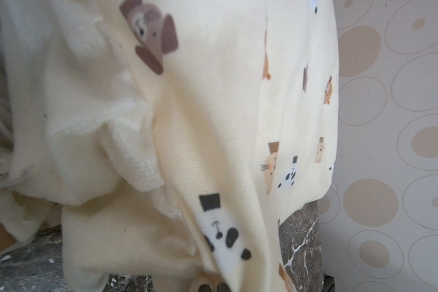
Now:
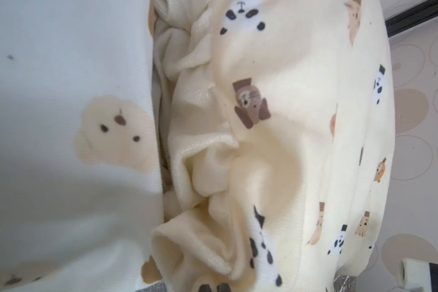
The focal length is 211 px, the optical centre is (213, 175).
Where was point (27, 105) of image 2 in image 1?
out of view
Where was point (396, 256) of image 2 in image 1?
[356, 205]
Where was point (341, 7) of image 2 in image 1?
out of view
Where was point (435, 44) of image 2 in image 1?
out of view
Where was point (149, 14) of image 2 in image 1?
out of view
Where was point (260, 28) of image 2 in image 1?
out of view
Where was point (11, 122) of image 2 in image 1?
out of view
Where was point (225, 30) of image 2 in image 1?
out of view
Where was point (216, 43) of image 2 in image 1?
out of view
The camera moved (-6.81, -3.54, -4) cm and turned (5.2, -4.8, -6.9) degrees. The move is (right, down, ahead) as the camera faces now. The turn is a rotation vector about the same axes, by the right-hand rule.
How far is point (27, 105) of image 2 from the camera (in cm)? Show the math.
Same point in image 1: out of view, so can't triangulate
Estimated depth ≈ 7.5 cm
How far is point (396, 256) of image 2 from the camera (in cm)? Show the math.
Same point in image 1: (356, 205)
Lens distortion: small, but non-square pixels can throw off triangulation
Estimated depth ≈ 52.7 cm
